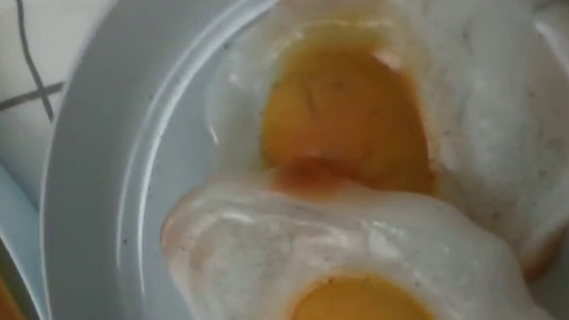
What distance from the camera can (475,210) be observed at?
12.9 centimetres

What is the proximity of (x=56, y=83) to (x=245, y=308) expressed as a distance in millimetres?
88

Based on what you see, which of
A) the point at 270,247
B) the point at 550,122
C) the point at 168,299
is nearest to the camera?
the point at 550,122

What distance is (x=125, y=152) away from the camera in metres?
0.18

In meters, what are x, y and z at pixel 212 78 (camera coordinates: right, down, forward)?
(-0.015, -0.017, 0.159)

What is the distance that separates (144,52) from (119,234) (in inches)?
2.05

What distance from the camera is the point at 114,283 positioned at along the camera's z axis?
0.635 feet

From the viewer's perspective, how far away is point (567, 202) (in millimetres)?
121

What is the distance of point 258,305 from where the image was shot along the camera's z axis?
14.9 centimetres

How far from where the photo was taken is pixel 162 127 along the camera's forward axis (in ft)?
0.57

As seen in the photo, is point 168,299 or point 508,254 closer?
point 508,254

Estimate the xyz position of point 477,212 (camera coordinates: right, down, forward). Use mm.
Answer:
(33, 9, 129)

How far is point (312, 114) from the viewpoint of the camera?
0.14 m

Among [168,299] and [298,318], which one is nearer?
[298,318]

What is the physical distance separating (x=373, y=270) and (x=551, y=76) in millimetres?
44

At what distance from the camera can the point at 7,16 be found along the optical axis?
20.4cm

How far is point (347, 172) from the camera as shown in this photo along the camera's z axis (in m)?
0.14

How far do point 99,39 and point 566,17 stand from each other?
0.301 ft

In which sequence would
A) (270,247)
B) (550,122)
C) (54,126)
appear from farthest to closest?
1. (54,126)
2. (270,247)
3. (550,122)

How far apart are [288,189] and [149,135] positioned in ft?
0.17

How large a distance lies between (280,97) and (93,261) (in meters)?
0.08

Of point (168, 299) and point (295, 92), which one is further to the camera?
point (168, 299)

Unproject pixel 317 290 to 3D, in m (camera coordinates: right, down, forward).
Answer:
(0.006, 0.025, 0.140)
